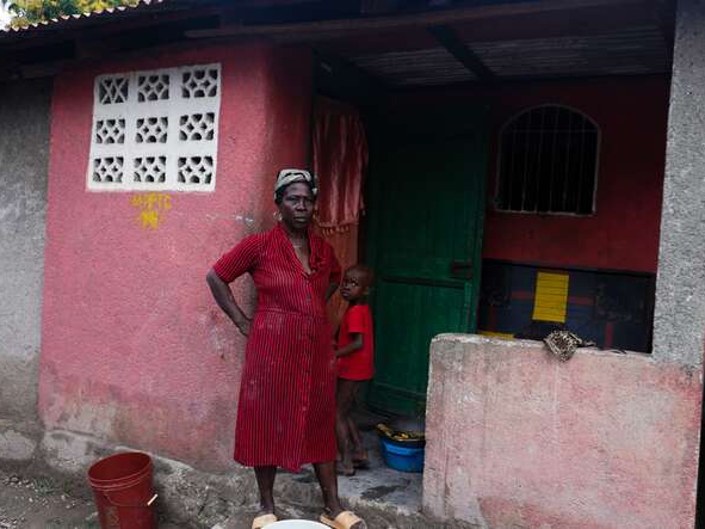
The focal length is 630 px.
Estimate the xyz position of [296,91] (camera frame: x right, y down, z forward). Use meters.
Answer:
(-0.38, -1.16, 4.21)

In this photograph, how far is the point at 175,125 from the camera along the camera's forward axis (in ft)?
14.3

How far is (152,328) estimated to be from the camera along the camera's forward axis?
449 centimetres

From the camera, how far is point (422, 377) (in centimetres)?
524

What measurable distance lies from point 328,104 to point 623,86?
2259 mm

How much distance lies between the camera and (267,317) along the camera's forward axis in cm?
348

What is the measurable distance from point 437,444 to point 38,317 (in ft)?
11.7

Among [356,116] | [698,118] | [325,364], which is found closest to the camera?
[698,118]

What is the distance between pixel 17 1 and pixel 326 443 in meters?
11.9

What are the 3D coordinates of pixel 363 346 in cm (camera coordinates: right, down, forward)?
(7, 53, 402)

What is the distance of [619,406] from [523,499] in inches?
27.9

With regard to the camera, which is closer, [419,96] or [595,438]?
[595,438]

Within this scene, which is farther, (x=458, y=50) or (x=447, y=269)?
(x=447, y=269)

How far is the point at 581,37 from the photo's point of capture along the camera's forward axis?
3.86m

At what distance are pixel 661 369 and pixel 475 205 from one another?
89.4 inches

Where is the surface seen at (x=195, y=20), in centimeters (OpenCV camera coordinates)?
(-105, -163, 419)

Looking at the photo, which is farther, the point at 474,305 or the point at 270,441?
the point at 474,305

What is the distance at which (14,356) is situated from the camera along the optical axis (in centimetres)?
531

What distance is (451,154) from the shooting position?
5086 millimetres

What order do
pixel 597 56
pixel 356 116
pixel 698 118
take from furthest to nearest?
pixel 356 116 → pixel 597 56 → pixel 698 118

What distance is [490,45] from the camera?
4071 mm

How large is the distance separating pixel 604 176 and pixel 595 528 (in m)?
2.79

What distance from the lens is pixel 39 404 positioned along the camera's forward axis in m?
5.12
